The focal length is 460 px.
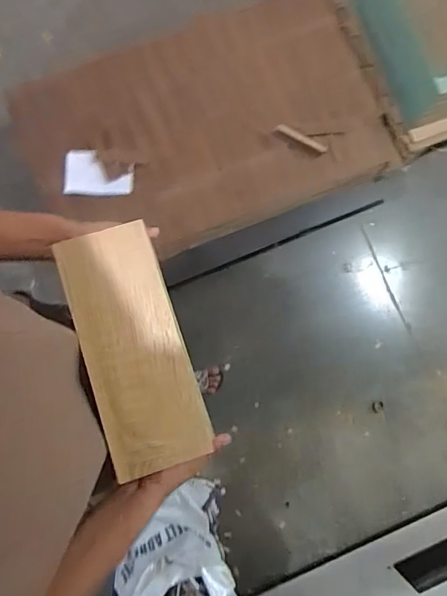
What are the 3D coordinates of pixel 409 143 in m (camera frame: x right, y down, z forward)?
(0.689, -0.572, 1.690)

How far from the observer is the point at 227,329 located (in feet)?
5.561

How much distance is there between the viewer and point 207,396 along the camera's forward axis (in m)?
1.632

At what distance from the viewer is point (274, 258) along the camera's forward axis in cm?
175.7

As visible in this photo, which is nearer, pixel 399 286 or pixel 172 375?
pixel 172 375

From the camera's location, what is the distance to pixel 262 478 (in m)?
1.663

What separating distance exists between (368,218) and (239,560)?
52.82 inches

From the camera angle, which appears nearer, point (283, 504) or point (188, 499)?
point (188, 499)

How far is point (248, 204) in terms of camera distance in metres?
1.513

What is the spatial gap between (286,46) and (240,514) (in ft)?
5.376

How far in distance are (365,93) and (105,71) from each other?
0.908 metres

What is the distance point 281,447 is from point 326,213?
34.46 inches

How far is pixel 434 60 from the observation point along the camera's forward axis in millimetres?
1557

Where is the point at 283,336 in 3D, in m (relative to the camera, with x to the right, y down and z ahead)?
(0.222, 0.143, 1.702)

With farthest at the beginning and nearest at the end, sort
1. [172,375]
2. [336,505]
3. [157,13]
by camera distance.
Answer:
[157,13]
[336,505]
[172,375]

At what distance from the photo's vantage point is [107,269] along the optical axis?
0.559 meters

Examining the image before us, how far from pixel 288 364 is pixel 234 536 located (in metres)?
0.626

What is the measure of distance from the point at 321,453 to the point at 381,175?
1060mm

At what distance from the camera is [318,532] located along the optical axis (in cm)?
163.5

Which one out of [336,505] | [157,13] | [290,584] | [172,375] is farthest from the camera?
[157,13]

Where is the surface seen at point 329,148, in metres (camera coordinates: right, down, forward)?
(0.356, -0.500, 1.527)

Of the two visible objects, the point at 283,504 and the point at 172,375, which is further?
the point at 283,504

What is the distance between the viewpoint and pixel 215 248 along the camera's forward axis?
5.364 feet
